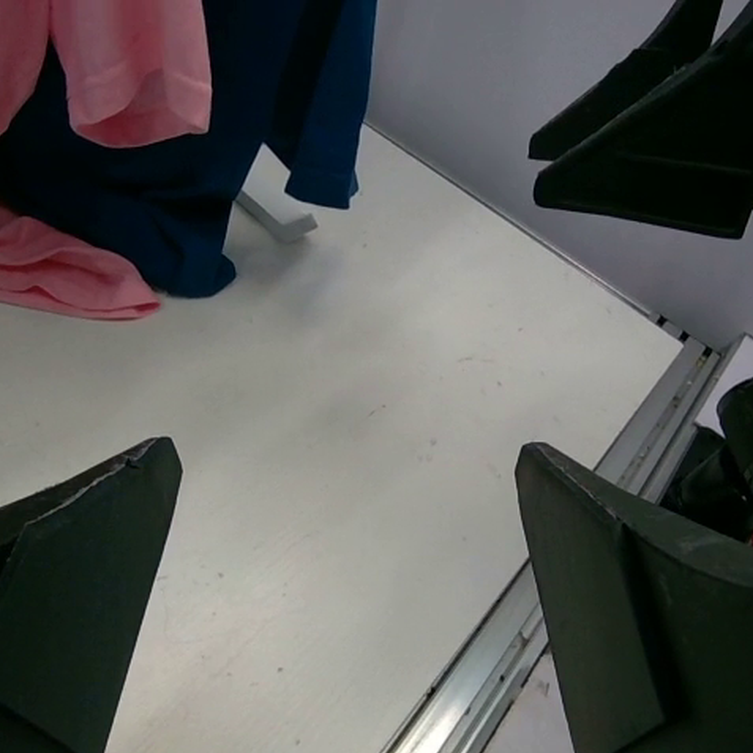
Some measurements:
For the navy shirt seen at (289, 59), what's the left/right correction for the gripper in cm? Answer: 4.9cm left
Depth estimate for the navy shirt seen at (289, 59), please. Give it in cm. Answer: approx. 41.4cm
